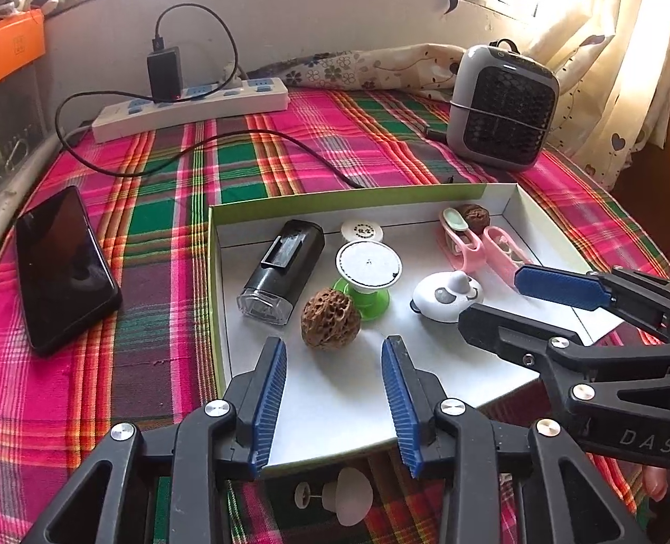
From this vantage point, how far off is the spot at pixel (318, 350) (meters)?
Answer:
Around 0.166 m.
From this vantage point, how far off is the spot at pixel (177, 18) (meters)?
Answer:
Around 0.323 m.
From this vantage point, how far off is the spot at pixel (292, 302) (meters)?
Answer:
Around 0.172 m.
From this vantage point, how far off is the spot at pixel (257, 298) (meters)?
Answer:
Around 0.158 m.
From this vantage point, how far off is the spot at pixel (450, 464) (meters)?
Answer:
Around 0.064 m.
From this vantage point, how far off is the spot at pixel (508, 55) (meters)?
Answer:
Around 0.238 m.
